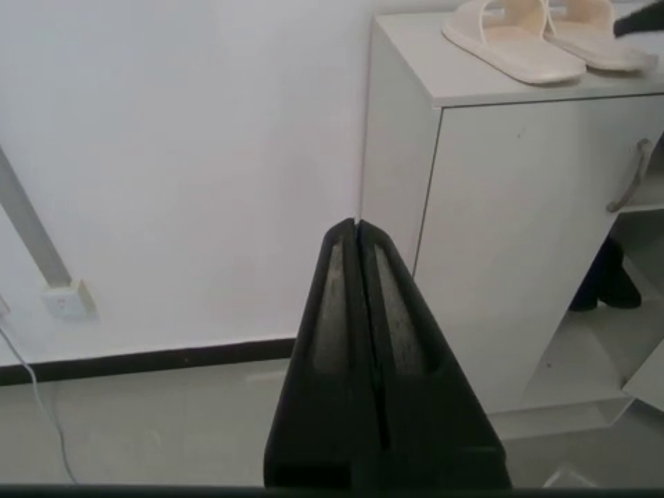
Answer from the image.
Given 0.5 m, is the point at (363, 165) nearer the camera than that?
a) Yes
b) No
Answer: b)
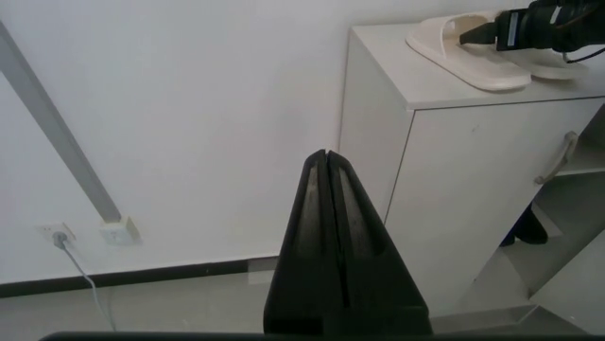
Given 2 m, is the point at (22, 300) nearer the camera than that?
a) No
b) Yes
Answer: b)
